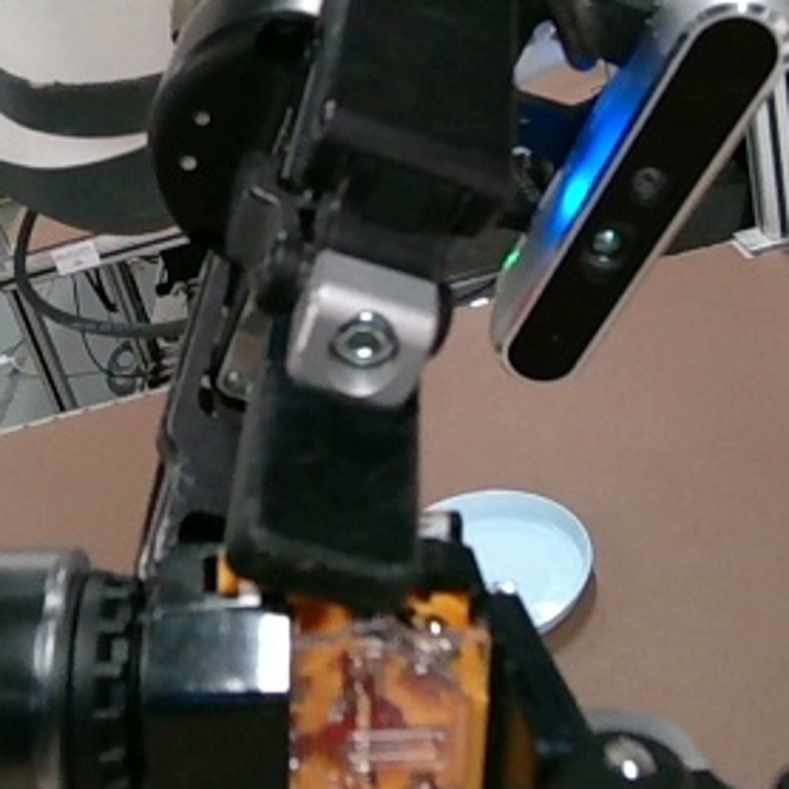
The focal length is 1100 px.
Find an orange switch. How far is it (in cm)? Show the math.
Position in the image: (378, 733)
Endpoints: (289, 727), (482, 734)
Size in the image = √((482 - 289)² + (734 - 727)²) = 193 px
True size ≈ 2.3 cm
Depth = focal length × true size / size in the image = 1100 × 2.3 / 193 = 13.1 cm
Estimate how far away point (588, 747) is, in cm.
11.3
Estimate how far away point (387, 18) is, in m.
0.178
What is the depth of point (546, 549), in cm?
91.0
